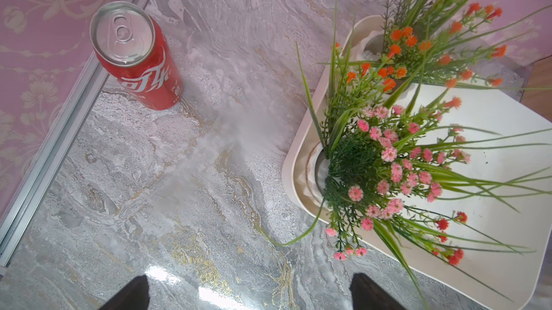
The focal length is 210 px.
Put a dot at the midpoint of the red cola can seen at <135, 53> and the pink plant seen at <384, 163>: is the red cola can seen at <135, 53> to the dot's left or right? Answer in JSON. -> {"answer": "left"}
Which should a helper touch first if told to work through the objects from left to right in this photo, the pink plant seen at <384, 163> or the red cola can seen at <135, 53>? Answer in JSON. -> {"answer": "the red cola can"}
